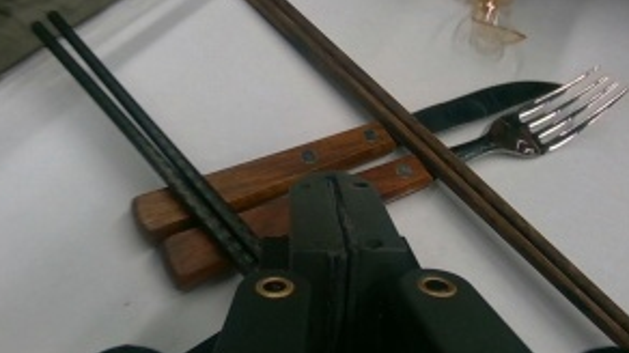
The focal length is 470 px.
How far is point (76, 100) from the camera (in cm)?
17.9
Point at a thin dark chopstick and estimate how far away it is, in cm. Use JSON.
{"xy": [599, 308], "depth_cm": 14.3}
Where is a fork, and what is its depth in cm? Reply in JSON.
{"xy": [537, 130], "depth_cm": 20.0}
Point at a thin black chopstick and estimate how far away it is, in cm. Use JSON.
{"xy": [229, 229], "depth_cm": 14.1}
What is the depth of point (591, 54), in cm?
24.8
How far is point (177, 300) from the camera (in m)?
0.14
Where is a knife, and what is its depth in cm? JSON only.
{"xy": [255, 181], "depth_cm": 15.5}
